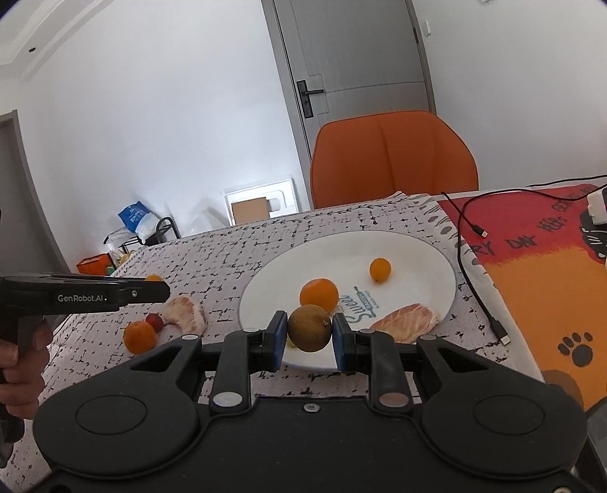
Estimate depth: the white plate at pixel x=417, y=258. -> 28.9 cm
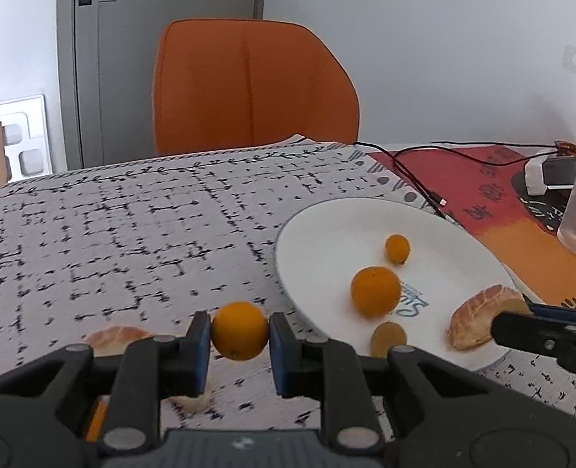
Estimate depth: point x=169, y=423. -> 20.3 cm
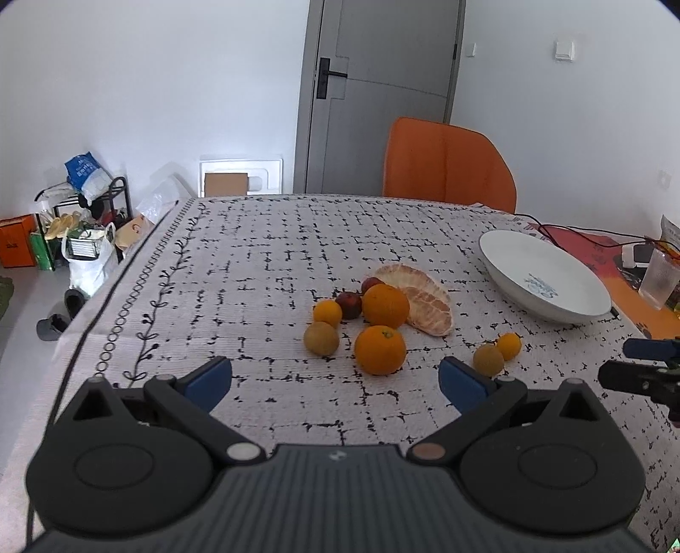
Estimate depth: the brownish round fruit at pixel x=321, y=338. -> 23.9 cm
